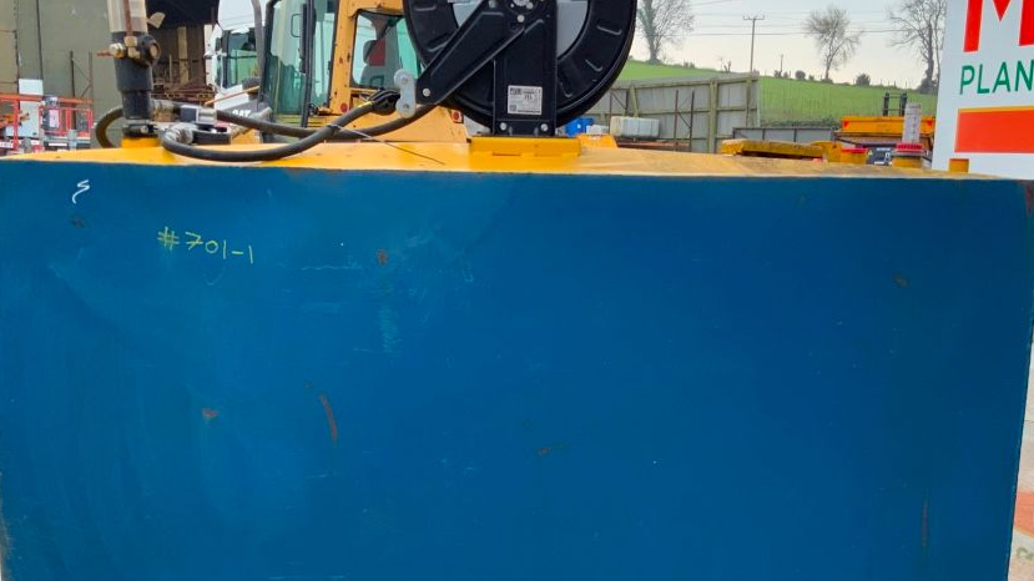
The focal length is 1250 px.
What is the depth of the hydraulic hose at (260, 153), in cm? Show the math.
Edges: (161, 132), (363, 116)
Physical size ≈ 37.4 cm
Size in pixels = √((363 - 161)² + (132 - 116)²) = 203 px
Distance = focal length × physical size / size in pixels = 1250 × 37.4 / 203 = 230.3 cm
